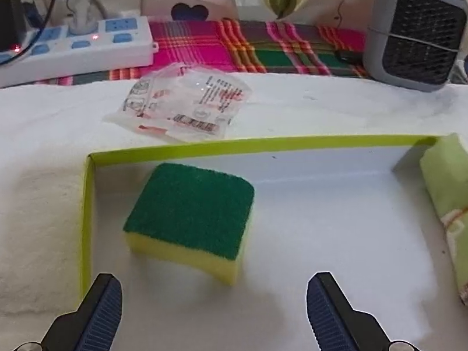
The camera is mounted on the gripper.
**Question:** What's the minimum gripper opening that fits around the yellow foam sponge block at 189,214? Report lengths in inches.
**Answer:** 2.1 in

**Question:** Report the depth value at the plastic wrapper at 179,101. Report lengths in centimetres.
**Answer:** 25.5 cm

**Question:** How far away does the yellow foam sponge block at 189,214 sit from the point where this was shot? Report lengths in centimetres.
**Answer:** 16.8 cm

